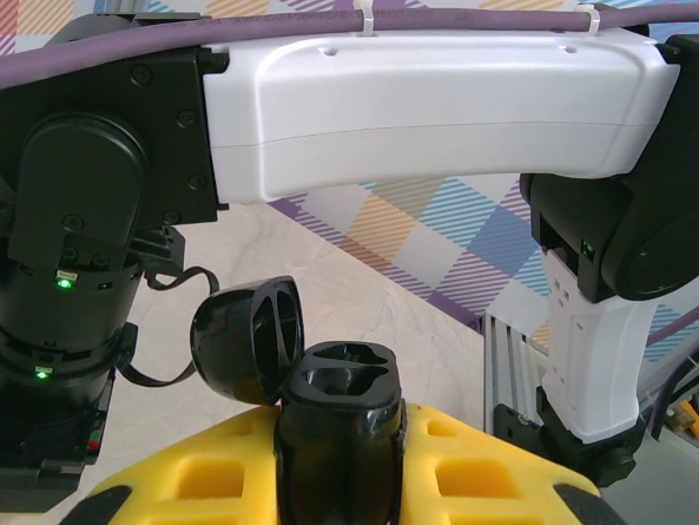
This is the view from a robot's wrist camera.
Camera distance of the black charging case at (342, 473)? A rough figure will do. 7 cm.
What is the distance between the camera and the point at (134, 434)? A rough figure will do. 34 cm.
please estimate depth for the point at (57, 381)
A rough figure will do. 21 cm.
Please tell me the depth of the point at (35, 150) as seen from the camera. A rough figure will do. 13 cm.
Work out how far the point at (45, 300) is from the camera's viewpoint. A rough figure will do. 18 cm.
